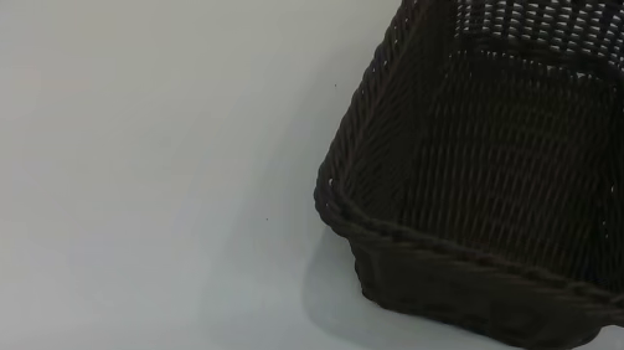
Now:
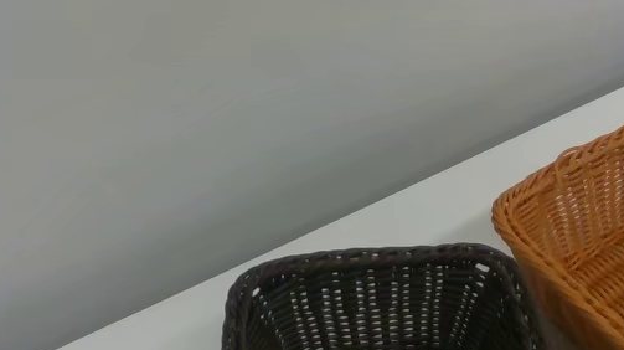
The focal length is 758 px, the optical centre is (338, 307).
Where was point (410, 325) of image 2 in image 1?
[592, 39]
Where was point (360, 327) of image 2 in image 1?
[545, 22]
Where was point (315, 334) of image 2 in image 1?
[500, 15]
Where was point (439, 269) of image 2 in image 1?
out of view
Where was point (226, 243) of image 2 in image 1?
out of view
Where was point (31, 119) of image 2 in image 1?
out of view
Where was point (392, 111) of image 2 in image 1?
out of view
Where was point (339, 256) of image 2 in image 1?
out of view
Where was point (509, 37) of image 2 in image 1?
out of view
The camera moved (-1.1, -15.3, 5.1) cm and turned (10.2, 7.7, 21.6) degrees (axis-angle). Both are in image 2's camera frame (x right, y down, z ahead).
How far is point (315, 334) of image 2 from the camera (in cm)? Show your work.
Same point in image 1: (500, 15)
Lens distortion: small
Without the rotation = (500, 15) rotated by (-10.2, -7.7, -21.6) degrees = (306, 143)
Parallax in y = 143 - 334 = -191 px
Pixels from centre = 143 - 307 = -164 px
Depth = (focal length * move down - pixels from centre * move ahead) / parallax = (758 * (-15.3) - (-164) * 5.1) / (-191) = (-11597.4 - (-836.4)) / (-191) = -10761 / (-191) = 56.3 cm
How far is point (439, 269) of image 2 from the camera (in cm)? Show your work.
Same point in image 1: out of view, so can't triangulate
Depth ~ 54.4 cm
